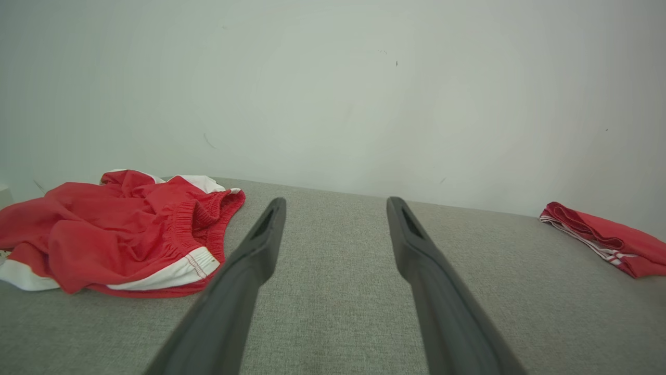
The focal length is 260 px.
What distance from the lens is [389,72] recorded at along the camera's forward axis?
52.5 centimetres

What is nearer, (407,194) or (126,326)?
(126,326)

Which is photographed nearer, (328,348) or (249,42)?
(328,348)

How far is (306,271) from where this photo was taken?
25.7cm

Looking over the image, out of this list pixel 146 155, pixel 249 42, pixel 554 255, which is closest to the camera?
pixel 554 255

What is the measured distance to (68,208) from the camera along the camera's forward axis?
0.867 ft

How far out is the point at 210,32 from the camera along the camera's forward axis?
19.27 inches

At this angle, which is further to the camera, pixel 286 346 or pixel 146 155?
pixel 146 155

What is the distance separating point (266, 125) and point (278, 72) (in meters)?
0.12

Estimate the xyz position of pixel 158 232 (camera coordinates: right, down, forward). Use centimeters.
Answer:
(-16.9, 3.4, 23.4)

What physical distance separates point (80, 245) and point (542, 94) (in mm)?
807

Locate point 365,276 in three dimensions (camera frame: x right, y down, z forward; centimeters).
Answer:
(3.3, 8.3, 26.1)

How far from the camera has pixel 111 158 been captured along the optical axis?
0.58 meters

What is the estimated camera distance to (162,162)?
1.930ft

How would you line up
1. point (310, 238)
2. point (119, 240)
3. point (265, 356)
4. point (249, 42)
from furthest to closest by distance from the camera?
point (249, 42) > point (310, 238) > point (119, 240) > point (265, 356)

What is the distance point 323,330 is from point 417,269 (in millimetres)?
158

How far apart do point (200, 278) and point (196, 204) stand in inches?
3.66

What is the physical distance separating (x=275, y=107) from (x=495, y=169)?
550 millimetres

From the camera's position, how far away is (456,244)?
1.125 feet

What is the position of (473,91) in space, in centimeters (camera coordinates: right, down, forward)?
(30.5, -23.4, 54.0)

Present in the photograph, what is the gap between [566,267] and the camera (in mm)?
330

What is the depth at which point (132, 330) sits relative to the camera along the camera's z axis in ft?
0.59

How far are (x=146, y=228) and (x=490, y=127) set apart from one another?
671mm
